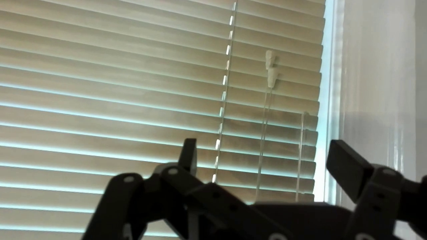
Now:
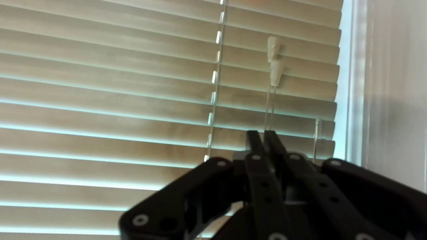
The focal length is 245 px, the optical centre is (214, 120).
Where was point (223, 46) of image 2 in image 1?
[231, 57]
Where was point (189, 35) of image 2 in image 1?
[206, 48]
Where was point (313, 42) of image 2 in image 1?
[301, 54]
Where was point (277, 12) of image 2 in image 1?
[273, 31]
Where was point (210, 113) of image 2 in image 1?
[221, 107]
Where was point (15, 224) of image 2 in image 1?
[77, 185]
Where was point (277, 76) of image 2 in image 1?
[273, 81]
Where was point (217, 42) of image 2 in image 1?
[226, 54]
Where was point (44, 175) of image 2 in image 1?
[98, 150]
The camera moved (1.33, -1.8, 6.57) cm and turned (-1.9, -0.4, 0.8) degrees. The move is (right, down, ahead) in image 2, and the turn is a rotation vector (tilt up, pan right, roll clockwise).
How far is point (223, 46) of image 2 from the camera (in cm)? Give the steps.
Same point in image 1: (231, 57)
Lens distortion: small
Without the rotation = (231, 57) rotated by (1.9, 0.4, -0.8) degrees = (232, 48)
Shift in x = 232 - 223 = 9 px, too small to triangulate
Depth by eye ≈ 22.5 cm
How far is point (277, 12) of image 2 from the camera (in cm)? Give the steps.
Same point in image 1: (273, 31)
Lens distortion: small
Without the rotation = (273, 31) rotated by (1.9, 0.4, -0.8) degrees = (274, 21)
Shift in y = 21 - 12 = 9 px, too small to triangulate
Depth by eye ≈ 23.9 cm
